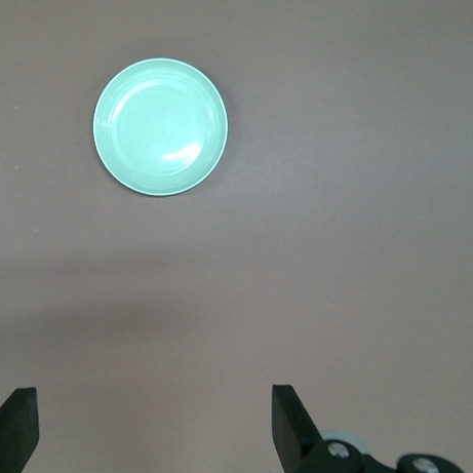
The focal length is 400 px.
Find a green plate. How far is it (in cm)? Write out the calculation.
Pixel: (159, 126)
Endpoints: (160, 58), (160, 196)
Apparent size = 196 - 58 = 138 px
Physical size ≈ 20.0 cm
Depth = focal length × physical size / apparent size = 400 × 20.0 / 138 = 58.0 cm
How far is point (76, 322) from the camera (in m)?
0.643
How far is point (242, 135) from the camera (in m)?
0.605
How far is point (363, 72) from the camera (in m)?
0.592
